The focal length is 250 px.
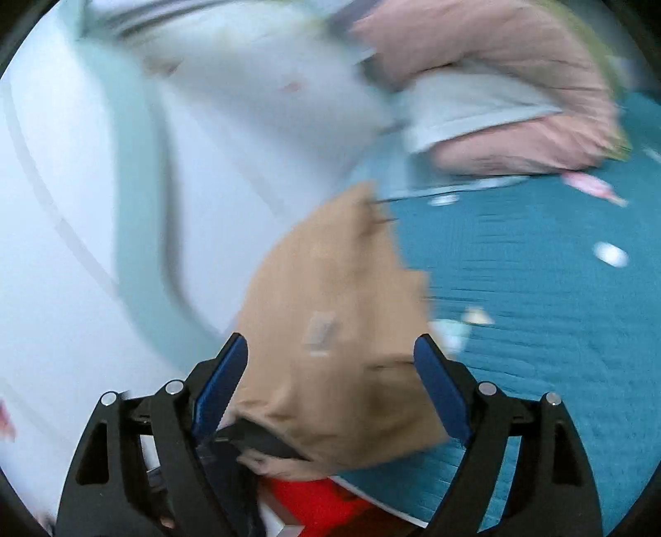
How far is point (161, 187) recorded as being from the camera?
14.85 inches

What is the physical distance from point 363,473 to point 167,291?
0.424 metres

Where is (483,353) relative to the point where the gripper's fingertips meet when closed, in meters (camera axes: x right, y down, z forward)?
(0.148, 0.047, 0.078)

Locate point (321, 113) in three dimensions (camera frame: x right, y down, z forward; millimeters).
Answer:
(-30, -467, 661)

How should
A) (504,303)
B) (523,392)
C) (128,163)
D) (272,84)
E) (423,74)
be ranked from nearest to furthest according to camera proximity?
1. (523,392)
2. (504,303)
3. (128,163)
4. (423,74)
5. (272,84)

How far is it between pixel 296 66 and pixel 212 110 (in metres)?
0.338

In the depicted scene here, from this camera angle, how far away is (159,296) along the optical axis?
38.7cm

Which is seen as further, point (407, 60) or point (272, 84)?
point (272, 84)

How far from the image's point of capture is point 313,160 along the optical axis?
645mm

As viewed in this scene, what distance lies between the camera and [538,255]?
0.230m

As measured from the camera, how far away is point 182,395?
0.068 meters

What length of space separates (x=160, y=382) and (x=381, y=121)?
1.058 metres

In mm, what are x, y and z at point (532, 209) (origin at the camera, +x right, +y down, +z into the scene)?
(294, -86, 277)

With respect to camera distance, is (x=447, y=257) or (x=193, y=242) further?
(x=193, y=242)

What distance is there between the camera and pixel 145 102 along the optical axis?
0.322m

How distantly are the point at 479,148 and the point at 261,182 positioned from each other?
476mm

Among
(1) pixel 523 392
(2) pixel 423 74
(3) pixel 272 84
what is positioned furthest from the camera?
(3) pixel 272 84

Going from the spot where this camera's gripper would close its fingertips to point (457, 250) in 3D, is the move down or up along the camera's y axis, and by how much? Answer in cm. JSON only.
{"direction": "up", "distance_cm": 6.2}

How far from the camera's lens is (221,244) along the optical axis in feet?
1.610

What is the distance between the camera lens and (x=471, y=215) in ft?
1.155

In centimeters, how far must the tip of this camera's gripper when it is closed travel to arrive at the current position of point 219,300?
42.1

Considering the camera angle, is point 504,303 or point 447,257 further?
point 447,257

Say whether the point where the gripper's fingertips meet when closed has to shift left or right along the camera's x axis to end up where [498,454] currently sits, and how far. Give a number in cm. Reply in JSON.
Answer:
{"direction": "right", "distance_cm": 4.2}

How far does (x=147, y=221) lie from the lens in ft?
1.195

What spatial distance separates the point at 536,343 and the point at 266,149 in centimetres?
63.1

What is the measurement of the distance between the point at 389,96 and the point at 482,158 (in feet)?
2.398

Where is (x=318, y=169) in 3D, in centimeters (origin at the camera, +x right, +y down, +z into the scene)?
(-3.4, -26.9, 65.6)
